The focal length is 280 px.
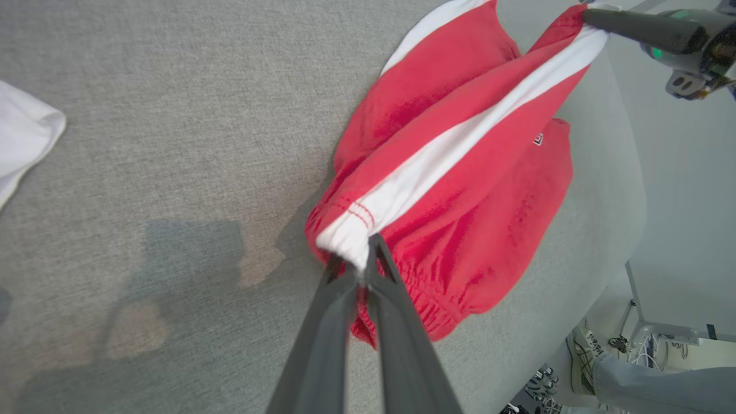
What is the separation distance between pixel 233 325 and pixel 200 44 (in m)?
0.163

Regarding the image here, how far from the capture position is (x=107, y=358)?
0.404 feet

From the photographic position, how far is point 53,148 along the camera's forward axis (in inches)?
4.91

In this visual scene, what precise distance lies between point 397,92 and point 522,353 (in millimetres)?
287

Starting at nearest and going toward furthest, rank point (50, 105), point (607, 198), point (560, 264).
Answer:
point (50, 105), point (560, 264), point (607, 198)

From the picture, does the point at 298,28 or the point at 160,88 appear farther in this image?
the point at 298,28

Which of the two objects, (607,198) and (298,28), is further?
(607,198)

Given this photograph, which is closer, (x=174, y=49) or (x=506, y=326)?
(x=174, y=49)

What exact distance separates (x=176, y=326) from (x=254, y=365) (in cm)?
4.5

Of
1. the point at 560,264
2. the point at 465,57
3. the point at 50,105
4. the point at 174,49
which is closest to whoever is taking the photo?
the point at 50,105

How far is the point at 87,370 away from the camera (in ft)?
0.391

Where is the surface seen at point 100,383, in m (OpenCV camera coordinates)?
(-0.119, 0.083, 0.121)

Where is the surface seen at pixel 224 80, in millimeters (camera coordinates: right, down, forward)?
(-85, -72, 169)

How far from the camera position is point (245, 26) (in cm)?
18.4

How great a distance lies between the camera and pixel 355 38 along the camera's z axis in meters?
0.228

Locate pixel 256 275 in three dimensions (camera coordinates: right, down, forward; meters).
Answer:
(-0.062, 0.043, 0.159)

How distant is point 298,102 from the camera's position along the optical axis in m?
0.190

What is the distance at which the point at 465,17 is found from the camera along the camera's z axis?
273mm

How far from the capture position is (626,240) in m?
0.476

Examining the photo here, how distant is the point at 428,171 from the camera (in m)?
0.141

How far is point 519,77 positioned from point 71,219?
26.8 cm

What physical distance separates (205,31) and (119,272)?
144mm

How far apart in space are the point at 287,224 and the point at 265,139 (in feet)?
0.177
